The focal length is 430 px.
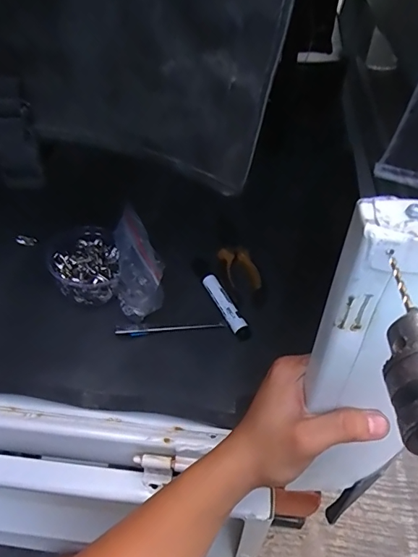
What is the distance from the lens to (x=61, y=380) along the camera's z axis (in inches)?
17.22

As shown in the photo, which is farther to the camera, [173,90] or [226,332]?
[226,332]

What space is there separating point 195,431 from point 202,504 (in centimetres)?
8.7

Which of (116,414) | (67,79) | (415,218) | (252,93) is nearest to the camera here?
(415,218)

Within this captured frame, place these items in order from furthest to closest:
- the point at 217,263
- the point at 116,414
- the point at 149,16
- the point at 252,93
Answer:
the point at 217,263, the point at 116,414, the point at 149,16, the point at 252,93

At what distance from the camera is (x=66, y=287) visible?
18.94 inches

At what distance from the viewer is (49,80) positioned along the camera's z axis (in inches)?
11.62

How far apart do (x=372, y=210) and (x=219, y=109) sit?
0.355 ft

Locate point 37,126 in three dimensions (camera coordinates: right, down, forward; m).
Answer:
(-0.124, -0.110, 0.313)

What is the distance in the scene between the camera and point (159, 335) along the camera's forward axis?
0.47 metres

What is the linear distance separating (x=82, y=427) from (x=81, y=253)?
19.4cm

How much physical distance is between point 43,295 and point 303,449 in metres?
0.34

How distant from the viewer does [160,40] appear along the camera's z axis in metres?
0.26

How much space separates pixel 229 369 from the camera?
46.1 centimetres

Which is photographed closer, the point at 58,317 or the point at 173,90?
the point at 173,90

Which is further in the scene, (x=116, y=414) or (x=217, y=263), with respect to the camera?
(x=217, y=263)

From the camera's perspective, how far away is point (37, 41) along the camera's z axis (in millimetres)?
280

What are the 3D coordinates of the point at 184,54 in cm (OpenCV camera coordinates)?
(-1.5, -13.5, 26.0)

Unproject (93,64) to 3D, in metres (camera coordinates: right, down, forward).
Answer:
(-0.077, -0.143, 0.288)

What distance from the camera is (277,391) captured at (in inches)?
13.18

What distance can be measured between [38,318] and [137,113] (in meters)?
0.28

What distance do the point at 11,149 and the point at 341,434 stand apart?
0.31 m

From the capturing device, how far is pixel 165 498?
0.34 m
